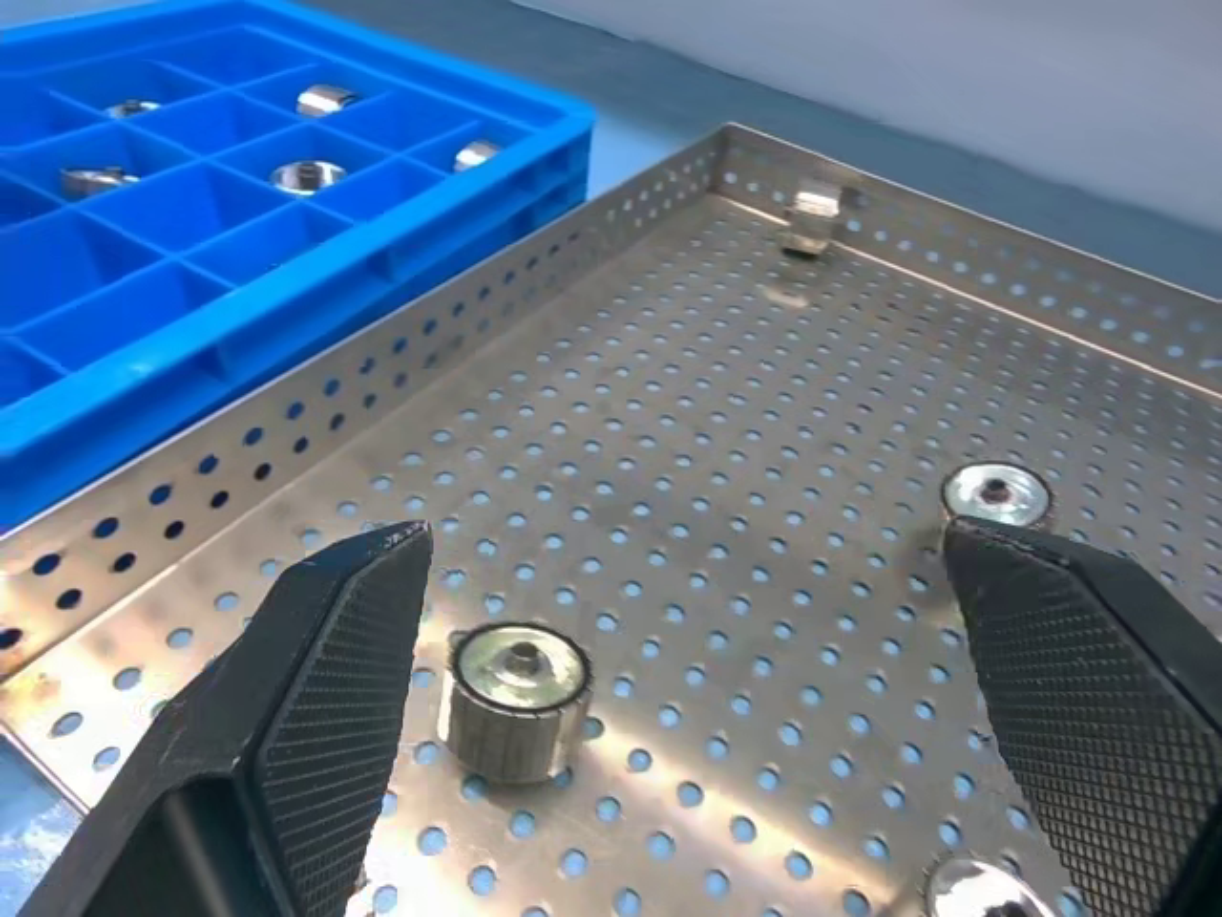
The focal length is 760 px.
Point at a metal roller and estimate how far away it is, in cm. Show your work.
Position in the image: (516, 696)
Opposite edges: (503, 781), (527, 624)
Size in pixels = sqrt((527 - 503)^2 + (781 - 624)^2) = 159 px
Real size: about 4.3 cm
Distance from the camera = focal length * real size / size in pixels = 760 * 4.3 / 159 = 20.6 cm
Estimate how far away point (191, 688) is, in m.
0.064
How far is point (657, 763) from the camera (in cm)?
20.8
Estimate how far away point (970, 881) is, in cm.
19.3
